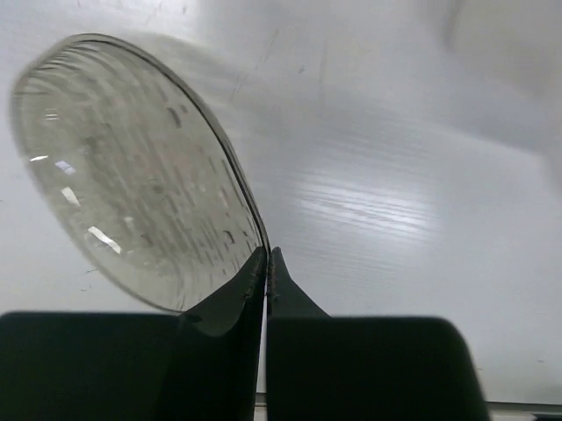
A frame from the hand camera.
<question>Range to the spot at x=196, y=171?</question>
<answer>About 7.6 inches.</answer>
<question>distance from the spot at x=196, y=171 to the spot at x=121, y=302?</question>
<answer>About 4.9 inches.</answer>
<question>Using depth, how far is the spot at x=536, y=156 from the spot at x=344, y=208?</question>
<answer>About 5.3 inches.</answer>
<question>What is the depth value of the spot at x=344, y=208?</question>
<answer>About 9.2 inches.</answer>
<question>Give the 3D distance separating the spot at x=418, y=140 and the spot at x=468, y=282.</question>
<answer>About 5.7 inches.</answer>
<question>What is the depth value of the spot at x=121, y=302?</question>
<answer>About 9.9 inches.</answer>
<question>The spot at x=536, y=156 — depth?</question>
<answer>About 9.1 inches.</answer>
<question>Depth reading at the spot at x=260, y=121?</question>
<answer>About 7.7 inches.</answer>
